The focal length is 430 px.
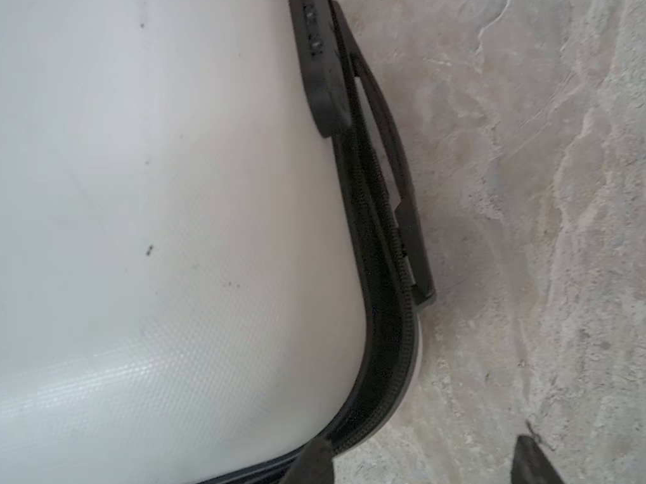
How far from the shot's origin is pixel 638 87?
0.897 feet

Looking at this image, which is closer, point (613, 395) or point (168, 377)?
point (168, 377)

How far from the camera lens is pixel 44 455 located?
0.402 ft

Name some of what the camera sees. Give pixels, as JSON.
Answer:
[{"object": "side handle", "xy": [384, 152]}]

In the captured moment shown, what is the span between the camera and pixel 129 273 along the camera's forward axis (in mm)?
123

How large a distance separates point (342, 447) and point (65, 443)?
0.286 ft

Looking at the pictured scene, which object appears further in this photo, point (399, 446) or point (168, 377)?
point (399, 446)

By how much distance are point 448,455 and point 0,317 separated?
0.23 m

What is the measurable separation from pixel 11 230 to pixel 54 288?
23mm

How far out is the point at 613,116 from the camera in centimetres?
27.4

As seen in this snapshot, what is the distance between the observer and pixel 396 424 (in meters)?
0.27

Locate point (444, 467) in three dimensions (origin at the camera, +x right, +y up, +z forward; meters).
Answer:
(0.075, -0.127, 0.253)

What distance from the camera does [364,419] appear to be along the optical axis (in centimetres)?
16.6

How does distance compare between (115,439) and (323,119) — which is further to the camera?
(323,119)

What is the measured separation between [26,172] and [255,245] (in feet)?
0.23

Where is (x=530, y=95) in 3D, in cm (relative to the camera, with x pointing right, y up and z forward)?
(16.4, 10.8, 30.5)

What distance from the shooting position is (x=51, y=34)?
16.4 centimetres

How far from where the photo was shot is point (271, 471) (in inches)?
6.03
